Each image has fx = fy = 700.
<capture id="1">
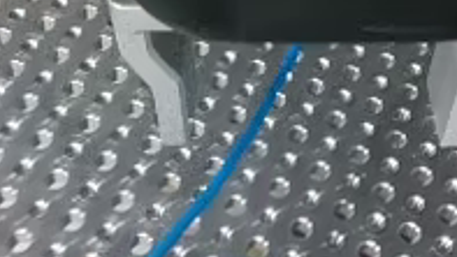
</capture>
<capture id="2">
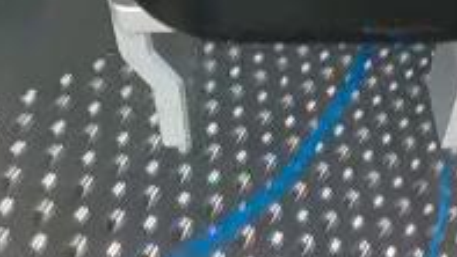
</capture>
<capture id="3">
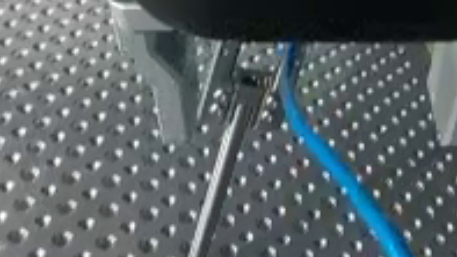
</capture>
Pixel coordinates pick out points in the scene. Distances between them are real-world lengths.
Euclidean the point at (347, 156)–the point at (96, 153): 15 cm
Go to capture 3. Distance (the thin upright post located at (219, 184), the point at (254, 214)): 9 cm
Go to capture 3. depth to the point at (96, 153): 39 cm
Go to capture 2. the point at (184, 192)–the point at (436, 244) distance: 13 cm
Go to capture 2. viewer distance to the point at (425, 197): 36 cm
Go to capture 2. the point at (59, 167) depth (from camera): 30 cm
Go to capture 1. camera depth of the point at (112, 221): 28 cm
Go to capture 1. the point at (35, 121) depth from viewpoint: 30 cm
